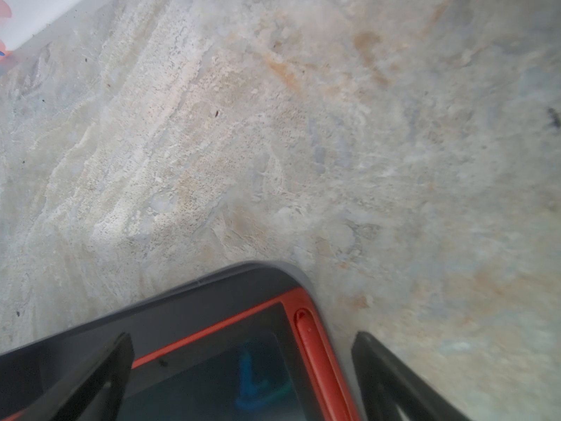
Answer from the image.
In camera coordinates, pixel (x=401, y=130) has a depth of 0.126m.
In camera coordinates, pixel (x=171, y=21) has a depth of 0.158m.
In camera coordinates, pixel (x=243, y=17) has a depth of 0.147m.
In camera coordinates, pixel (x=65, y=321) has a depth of 0.173m.
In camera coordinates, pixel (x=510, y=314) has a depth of 0.116m.
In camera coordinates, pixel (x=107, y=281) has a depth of 0.164m.
